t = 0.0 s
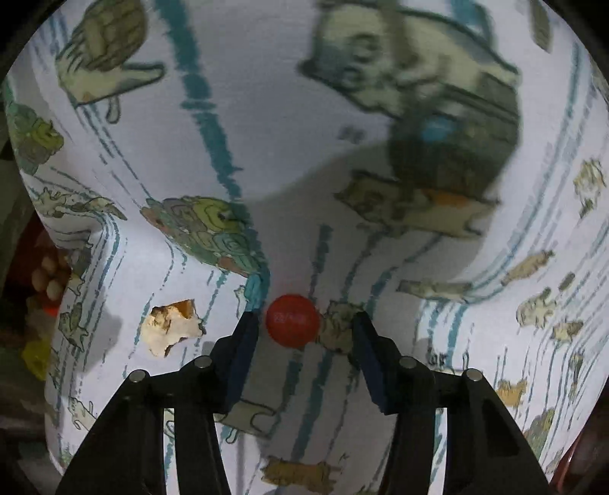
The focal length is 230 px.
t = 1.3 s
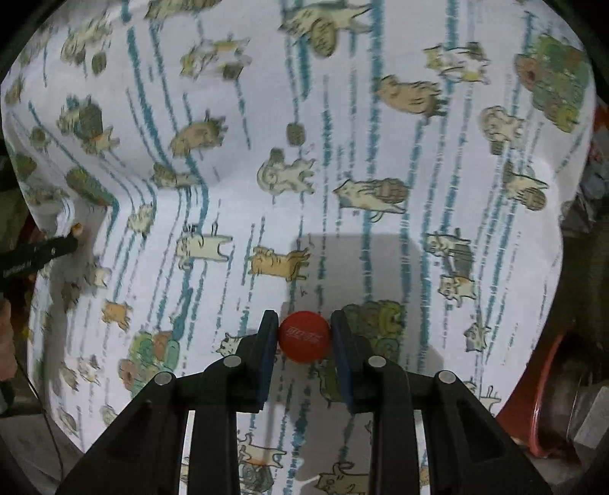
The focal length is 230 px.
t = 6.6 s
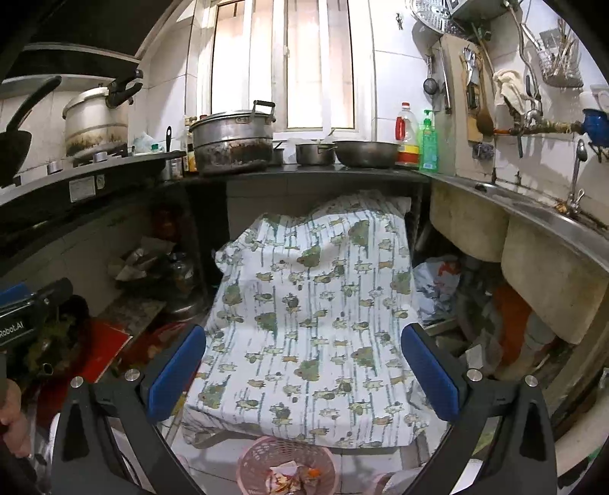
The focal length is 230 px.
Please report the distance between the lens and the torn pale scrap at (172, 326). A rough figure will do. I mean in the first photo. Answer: around 106 mm
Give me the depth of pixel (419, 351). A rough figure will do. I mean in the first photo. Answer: around 99 mm
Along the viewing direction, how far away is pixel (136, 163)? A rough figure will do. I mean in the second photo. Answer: around 151 mm
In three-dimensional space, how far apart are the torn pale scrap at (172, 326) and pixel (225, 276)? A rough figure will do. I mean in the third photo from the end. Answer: around 41 mm
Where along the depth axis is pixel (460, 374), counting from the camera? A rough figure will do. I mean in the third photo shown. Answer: around 65 mm
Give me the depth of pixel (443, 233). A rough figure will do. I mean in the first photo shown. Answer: around 65 mm
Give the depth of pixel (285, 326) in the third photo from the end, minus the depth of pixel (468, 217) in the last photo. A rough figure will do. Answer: -328 mm
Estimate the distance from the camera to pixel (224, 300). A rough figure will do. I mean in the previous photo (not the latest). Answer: around 127 mm
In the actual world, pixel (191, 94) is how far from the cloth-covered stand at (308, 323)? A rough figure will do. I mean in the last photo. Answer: around 1124 mm
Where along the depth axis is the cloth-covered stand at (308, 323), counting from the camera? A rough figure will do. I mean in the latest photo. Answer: around 681 mm
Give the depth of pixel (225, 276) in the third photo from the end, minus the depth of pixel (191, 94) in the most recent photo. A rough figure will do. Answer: -706 mm
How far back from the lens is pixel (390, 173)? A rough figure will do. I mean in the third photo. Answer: around 586 mm
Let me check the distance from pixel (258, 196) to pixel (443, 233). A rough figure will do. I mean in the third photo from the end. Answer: around 59 mm
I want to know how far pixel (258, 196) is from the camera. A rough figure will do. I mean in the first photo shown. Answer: around 69 mm
